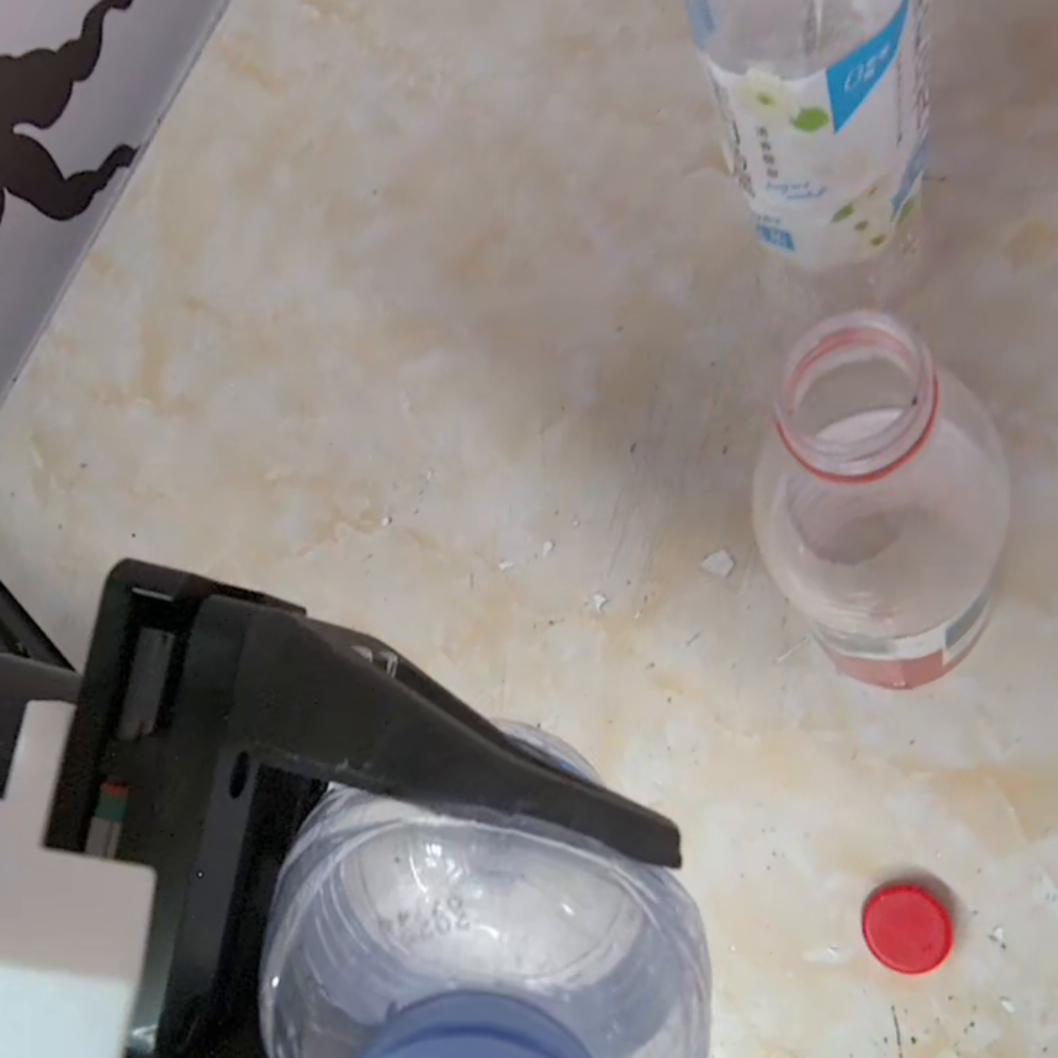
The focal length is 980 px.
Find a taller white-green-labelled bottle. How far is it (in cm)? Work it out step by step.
Pixel: (805, 5)
Edges: (703, 56), (924, 56)
Size in pixels = 924 - 703 = 221 px
Physical size ≈ 6.2 cm
Depth = focal length * physical size / size in pixels = 980 * 6.2 / 221 = 27.5 cm
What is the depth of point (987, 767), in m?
0.373
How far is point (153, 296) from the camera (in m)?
0.592
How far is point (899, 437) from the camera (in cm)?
19.6
